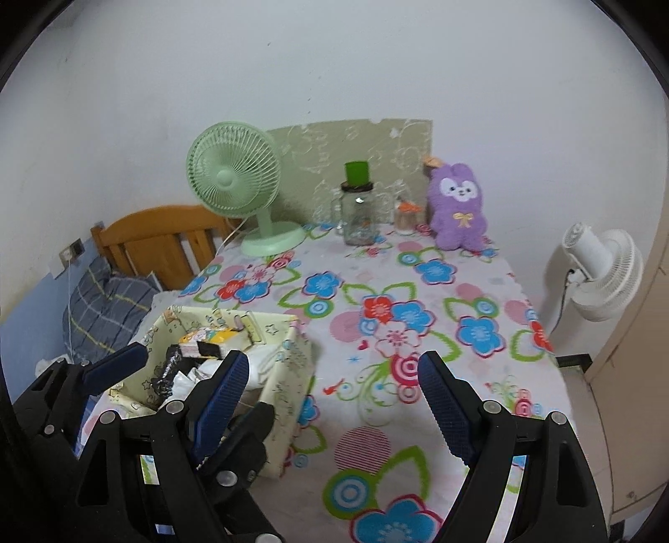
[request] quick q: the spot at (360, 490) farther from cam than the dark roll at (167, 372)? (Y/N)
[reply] N
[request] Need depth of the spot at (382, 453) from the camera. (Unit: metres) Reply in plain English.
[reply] The spot at (382, 453) sits 0.226 meters from the camera.
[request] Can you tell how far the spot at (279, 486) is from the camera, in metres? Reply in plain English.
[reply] The picture puts the spot at (279, 486) at a depth of 0.202 meters.
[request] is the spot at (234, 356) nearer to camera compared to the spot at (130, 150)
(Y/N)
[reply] Y
